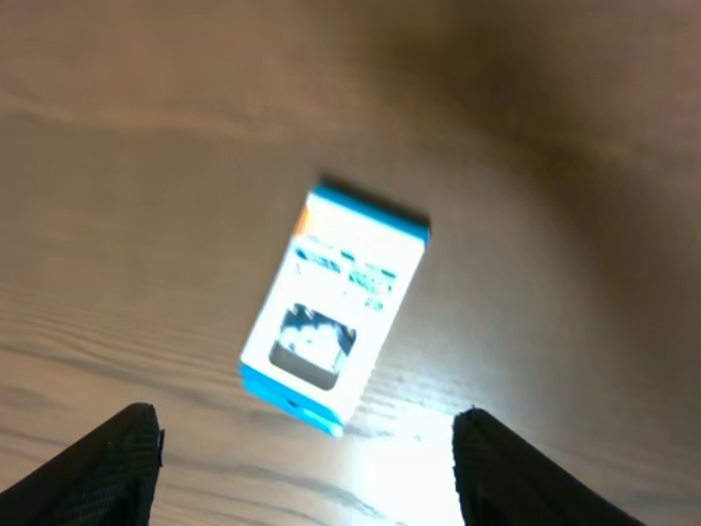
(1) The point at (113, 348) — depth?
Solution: Along the camera's viewing axis, the point at (113, 348) is 34.6 cm out.
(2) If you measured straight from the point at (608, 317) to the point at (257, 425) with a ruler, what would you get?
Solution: From the point at (608, 317) to the point at (257, 425) it is 23.4 cm.
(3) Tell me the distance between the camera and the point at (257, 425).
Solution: The z-distance from the camera to the point at (257, 425) is 32.9 cm.
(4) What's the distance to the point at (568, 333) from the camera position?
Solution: The scene depth at the point at (568, 333) is 29.3 cm.
